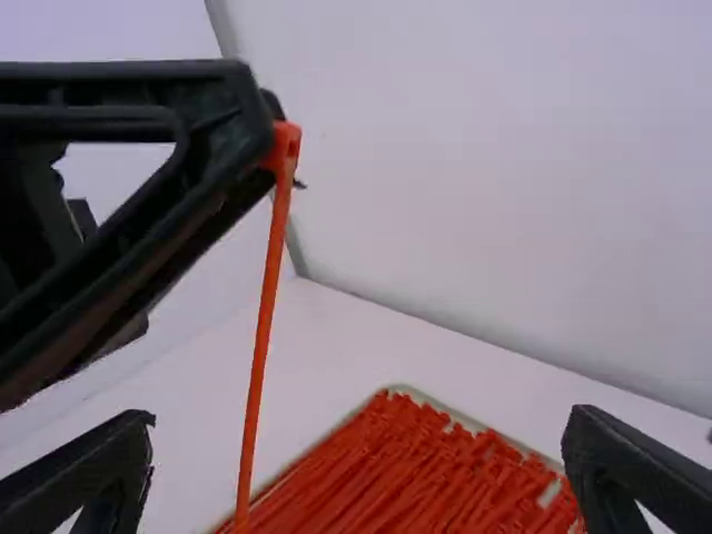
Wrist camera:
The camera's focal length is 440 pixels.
Which one is deeper in the image, the spot at pixel (85, 170) or the spot at pixel (596, 417)? Reply in plain English.
Answer: Comparing how far the spot at pixel (596, 417) and the spot at pixel (85, 170) are from the camera, the farther is the spot at pixel (85, 170).
The spot at pixel (144, 46) from the spot at pixel (210, 137), distance, in metres? Reply in plain English.
Answer: A string stretched from the spot at pixel (144, 46) to the spot at pixel (210, 137) would measure 0.741 m.
What's the camera depth reading for the spot at pixel (39, 233), in metres? Reply in plain English.
Answer: The estimated depth of the spot at pixel (39, 233) from the camera is 0.093 m.
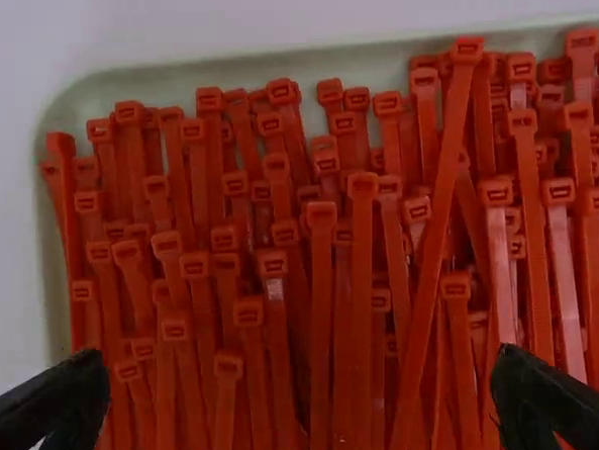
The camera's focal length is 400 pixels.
The tray located at (79, 90) from the spot at pixel (219, 384), distance, in metres? Reply in plain English.
Answer: A string stretched from the tray located at (79, 90) to the spot at pixel (219, 384) would measure 0.117 m.
What's the camera depth reading for the tray located at (79, 90), in metres? Reply in plain English.
Answer: The estimated depth of the tray located at (79, 90) from the camera is 0.144 m.
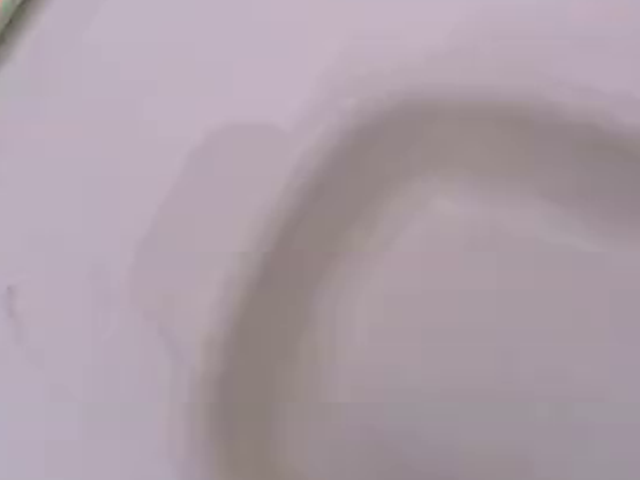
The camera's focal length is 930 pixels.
The white dish located at (252, 318) from the spot at pixel (168, 85), distance, in metres? Reply in plain English.
Answer: A string stretched from the white dish located at (252, 318) to the spot at pixel (168, 85) would measure 0.096 m.
What's the camera depth reading for the spot at pixel (438, 71), in metres? Reply in plain English.
Answer: The estimated depth of the spot at pixel (438, 71) from the camera is 0.291 m.
